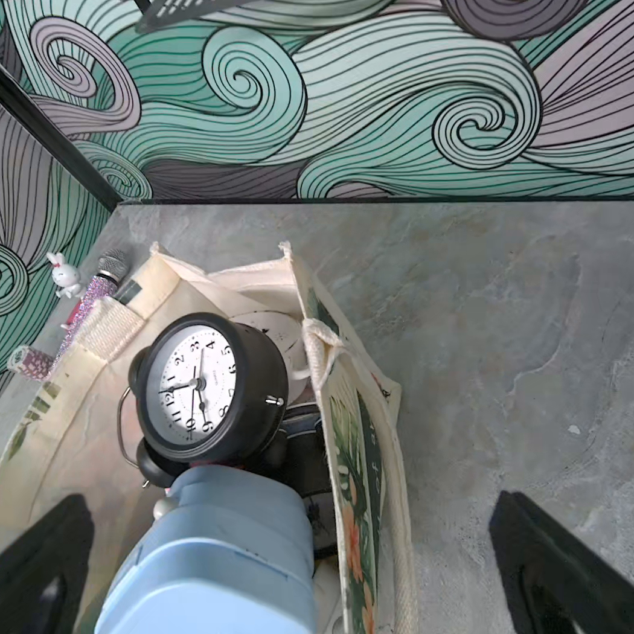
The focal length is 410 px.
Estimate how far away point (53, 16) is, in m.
0.554
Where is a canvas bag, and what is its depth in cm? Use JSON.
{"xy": [63, 453], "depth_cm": 27.8}
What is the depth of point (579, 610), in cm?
7.0
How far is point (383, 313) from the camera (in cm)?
49.7
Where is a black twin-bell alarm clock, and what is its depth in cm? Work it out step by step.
Position in the image: (208, 378)
Edge pixels: (137, 404), (287, 389)
Size in the image = √((287 - 137)² + (404 - 389)²) = 151 px
Real size ≈ 9.5 cm
Distance = focal length · real size / size in the image = 410 · 9.5 / 151 = 25.8 cm
